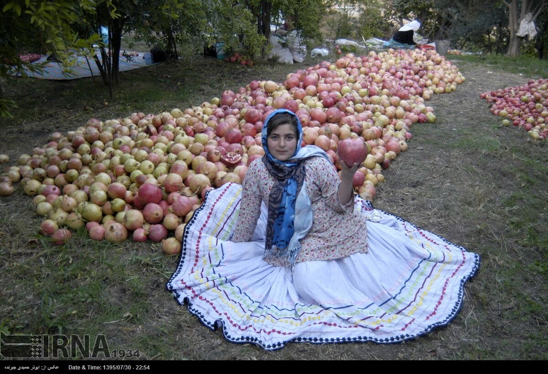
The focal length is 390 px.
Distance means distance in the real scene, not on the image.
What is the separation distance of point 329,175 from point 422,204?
71.6 inches

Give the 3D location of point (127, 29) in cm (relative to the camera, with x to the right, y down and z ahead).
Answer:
(-251, -268, 658)

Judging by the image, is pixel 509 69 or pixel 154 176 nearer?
pixel 154 176

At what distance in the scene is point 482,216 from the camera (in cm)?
364

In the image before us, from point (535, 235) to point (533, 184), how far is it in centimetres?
116

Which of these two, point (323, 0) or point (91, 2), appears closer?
point (91, 2)

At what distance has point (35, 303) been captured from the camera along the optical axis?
2584 mm

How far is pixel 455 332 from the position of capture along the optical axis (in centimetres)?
241

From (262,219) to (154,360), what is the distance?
1263 millimetres

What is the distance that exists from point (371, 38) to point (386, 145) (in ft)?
34.2

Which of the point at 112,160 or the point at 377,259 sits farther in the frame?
the point at 112,160

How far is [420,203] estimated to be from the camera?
3.89 metres

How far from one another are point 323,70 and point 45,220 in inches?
187

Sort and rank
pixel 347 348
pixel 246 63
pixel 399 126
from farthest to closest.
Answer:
pixel 246 63 → pixel 399 126 → pixel 347 348

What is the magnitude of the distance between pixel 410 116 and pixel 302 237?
4060 mm

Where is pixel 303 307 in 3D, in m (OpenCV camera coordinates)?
(0.19, 0.78, 2.51)

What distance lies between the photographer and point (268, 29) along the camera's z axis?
911 cm

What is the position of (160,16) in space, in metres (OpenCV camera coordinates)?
(-1.71, -2.58, 5.84)

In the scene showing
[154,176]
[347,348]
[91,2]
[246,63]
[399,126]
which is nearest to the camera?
[347,348]

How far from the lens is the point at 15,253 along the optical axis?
3.06 meters

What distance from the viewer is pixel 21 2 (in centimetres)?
260

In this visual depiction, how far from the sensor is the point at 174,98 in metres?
6.81

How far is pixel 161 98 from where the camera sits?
6.82m
